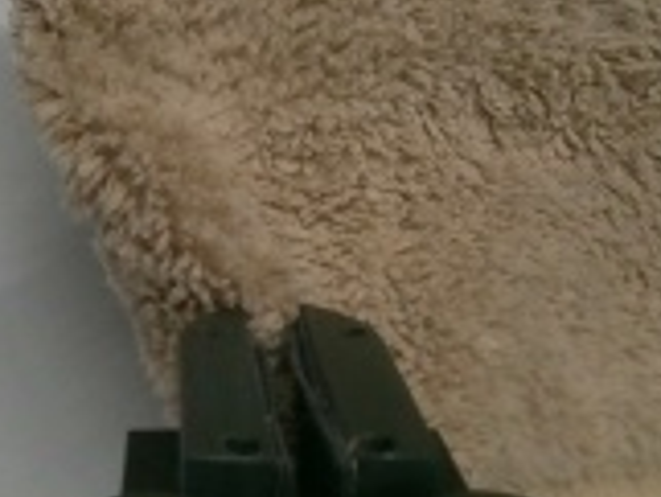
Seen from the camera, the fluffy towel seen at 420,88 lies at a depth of 0.14 m.
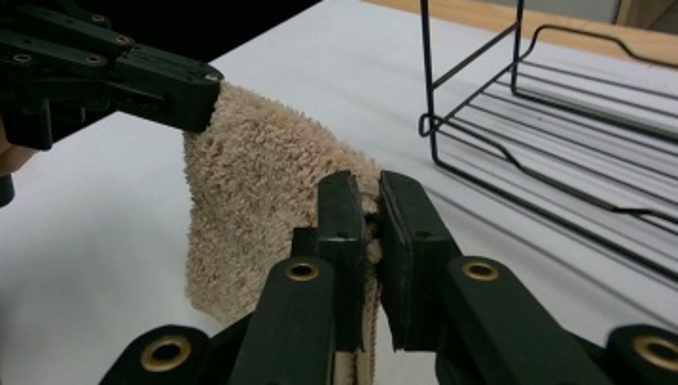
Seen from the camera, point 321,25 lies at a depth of 0.53 m.
